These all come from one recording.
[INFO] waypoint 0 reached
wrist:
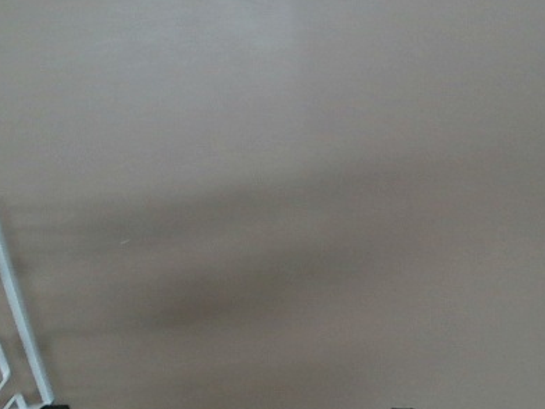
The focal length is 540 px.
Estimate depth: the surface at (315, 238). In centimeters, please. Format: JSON {"result_cm": 54.0}
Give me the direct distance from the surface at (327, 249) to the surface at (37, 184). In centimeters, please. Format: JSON {"result_cm": 28.8}
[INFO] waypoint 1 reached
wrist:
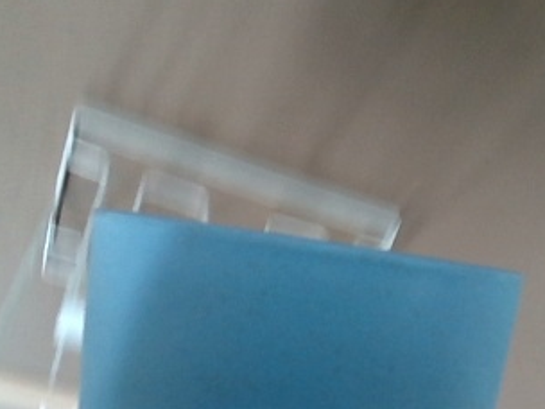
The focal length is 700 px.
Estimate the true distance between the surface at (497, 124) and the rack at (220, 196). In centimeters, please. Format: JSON {"result_cm": 18.7}
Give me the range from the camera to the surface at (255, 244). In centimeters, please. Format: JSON {"result_cm": 10.4}
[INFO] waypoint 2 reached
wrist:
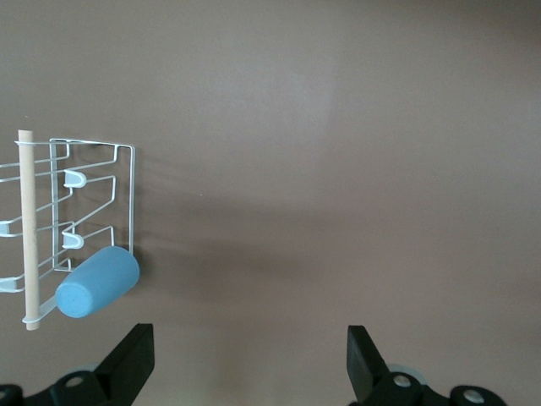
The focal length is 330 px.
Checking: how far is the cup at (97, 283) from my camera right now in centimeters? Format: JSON {"result_cm": 44.9}
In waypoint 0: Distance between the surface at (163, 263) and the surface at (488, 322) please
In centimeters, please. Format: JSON {"result_cm": 34.8}
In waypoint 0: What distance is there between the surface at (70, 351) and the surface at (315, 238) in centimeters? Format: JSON {"result_cm": 27.6}
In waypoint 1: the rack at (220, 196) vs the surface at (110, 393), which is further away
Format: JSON {"result": "rack at (220, 196)"}
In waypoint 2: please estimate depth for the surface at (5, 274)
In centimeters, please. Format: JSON {"result_cm": 57.8}
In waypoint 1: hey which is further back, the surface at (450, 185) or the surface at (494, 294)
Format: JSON {"result": "surface at (450, 185)"}
